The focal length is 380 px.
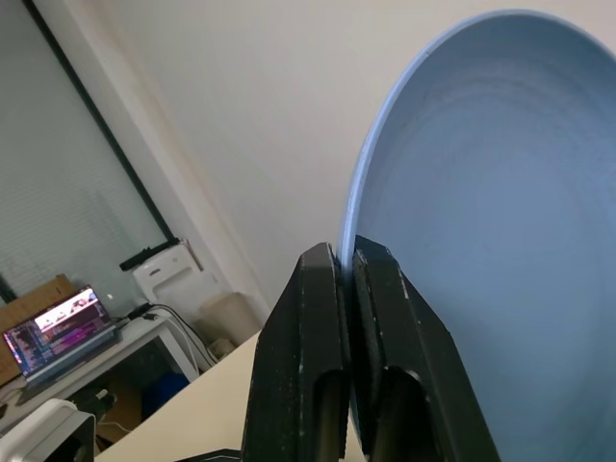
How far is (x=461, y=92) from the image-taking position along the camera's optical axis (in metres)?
0.13

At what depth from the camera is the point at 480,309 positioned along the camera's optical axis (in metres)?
0.13

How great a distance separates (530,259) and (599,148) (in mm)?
62

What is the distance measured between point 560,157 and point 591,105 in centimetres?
2.4

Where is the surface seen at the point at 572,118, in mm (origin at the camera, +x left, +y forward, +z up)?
(-112, 157, 47)

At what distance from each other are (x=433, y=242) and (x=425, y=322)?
0.07 meters

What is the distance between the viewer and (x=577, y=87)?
0.15 meters

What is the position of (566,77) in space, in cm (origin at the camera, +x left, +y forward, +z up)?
(-10.4, 14.8, 6.1)

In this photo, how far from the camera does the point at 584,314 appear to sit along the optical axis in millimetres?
156

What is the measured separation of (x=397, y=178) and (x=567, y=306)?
9.7 cm

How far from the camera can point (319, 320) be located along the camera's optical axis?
66 millimetres

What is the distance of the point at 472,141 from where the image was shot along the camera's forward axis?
13.8 cm

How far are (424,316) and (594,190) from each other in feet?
0.48

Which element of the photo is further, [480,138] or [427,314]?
[480,138]

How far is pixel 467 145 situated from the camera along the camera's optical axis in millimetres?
136

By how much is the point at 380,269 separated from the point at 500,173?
97 millimetres

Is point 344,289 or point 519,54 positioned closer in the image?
point 344,289

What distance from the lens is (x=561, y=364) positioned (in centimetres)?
14.8

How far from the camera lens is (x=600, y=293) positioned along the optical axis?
0.16m

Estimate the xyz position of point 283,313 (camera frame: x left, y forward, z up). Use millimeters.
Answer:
(4, 70, -15)

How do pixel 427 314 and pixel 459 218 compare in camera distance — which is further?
pixel 459 218
